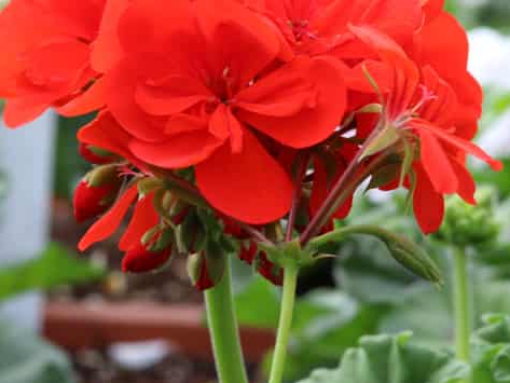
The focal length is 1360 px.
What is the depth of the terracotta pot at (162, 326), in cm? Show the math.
Edges: (41, 322), (273, 336)
Physical span ≈ 29.0 cm
Apparent span = √((273 − 41)² + (336 − 322)²) = 232 px
Distance = focal length × physical span / apparent span = 1360 × 29.0 / 232 = 170.0 cm
